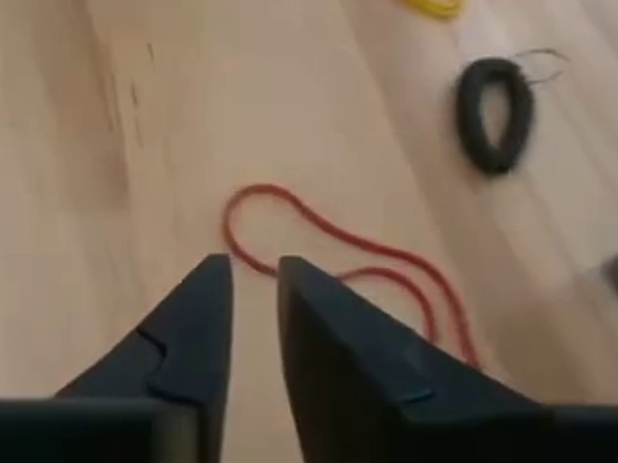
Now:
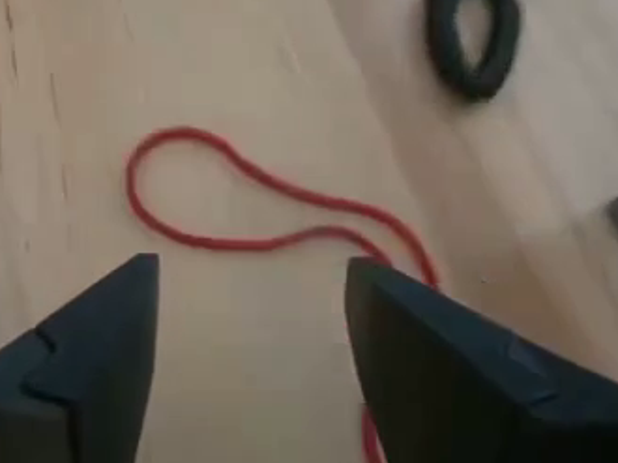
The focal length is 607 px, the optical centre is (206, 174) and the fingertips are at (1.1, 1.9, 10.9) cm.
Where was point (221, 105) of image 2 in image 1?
[294, 165]
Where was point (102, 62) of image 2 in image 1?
[204, 131]
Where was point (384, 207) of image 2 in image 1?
[421, 254]
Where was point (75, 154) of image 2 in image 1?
[185, 200]
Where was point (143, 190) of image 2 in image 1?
[235, 229]
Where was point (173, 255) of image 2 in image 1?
[257, 281]
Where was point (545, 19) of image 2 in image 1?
[556, 110]
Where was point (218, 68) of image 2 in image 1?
[291, 139]
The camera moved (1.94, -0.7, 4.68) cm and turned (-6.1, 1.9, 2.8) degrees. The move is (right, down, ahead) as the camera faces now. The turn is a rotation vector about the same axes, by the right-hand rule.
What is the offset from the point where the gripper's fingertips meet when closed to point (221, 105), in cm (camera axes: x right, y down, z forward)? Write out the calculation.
Match in image 1: (294, 165)
Lens distortion: small
With the camera's turn undone = (294, 165) rotated by (6.1, -1.9, -2.8) degrees = (272, 96)
Parallax in x = 272 - 221 = 51 px
Pixels from centre = 272 - 206 = 66 px
Depth = (focal length * move right - pixels from centre * move ahead) / parallax = (607 * 1.94 - 66 * 4.68) / 51 = (1177.58 - 308.88) / 51 = 868.7 / 51 = 17.0 cm
Right of the camera = (x - centre x) * depth / focal length = (221 - 206) * 17.0 / 607 = 0.4 cm
Down from the camera = (y - centre y) * depth / focal length = (105 - 174) * 17.0 / 607 = -1.9 cm
Offset = (right, down, depth) - fingertips = (0.4, -1.9, 17.0) - (1.1, 1.9, 10.9) = (-0.7, -3.8, 6.1) cm
Between the fingers? no
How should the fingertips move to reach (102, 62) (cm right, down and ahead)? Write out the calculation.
Match in image 1: (204, 131)
Lens distortion: small
With the camera's turn undone = (204, 131) rotated by (6.1, -1.9, -2.8) degrees = (180, 66)
Parallax in x = 180 - 102 = 78 px
Pixels from centre = 180 - 206 = -26 px
Depth = (focal length * move right - pixels from centre * move ahead) / parallax = (607 * 1.94 - (-26) * 4.68) / 78 = (1177.58 - (-121.68)) / 78 = 1299.26 / 78 = 16.7 cm
Right of the camera = (x - centre x) * depth / focal length = (102 - 206) * 16.7 / 607 = -2.9 cm
Down from the camera = (y - centre y) * depth / focal length = (62 - 174) * 16.7 / 607 = -3.1 cm
Offset = (right, down, depth) - fingertips = (-2.9, -3.1, 16.7) - (1.1, 1.9, 10.9) = (-4.0, -5.0, 5.8) cm
Between the fingers? no
